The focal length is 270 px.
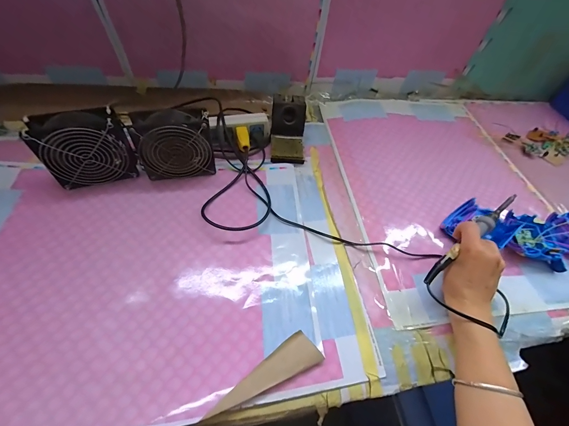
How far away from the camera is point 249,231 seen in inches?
17.83

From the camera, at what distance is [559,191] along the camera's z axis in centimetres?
57.3

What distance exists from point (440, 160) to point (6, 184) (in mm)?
811

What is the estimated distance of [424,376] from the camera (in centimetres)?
36.2

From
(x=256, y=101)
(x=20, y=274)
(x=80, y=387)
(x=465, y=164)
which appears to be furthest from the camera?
(x=256, y=101)

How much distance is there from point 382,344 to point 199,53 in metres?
0.670

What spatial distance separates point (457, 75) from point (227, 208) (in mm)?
681

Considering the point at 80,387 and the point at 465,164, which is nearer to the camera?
the point at 80,387

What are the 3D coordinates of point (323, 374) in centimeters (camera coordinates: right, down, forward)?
(4.9, 20.5, 34.4)

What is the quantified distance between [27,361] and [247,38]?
28.60 inches

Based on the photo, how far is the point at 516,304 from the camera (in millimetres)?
409

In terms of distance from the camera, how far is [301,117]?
22.49 inches

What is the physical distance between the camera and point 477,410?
0.279 m

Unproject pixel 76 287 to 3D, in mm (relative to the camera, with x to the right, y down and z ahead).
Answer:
(-287, 103, 376)

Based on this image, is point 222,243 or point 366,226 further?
point 366,226

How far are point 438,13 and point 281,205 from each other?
0.560 m

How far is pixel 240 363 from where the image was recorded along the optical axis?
1.115ft

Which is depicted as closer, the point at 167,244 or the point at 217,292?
the point at 217,292

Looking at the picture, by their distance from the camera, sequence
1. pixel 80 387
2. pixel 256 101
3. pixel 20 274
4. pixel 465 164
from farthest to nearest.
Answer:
pixel 256 101, pixel 465 164, pixel 20 274, pixel 80 387

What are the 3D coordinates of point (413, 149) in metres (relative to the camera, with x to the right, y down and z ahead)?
(0.281, -0.138, 0.593)

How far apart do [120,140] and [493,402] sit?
0.634 m

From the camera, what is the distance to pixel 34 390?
0.307 m

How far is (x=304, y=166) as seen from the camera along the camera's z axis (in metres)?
0.559
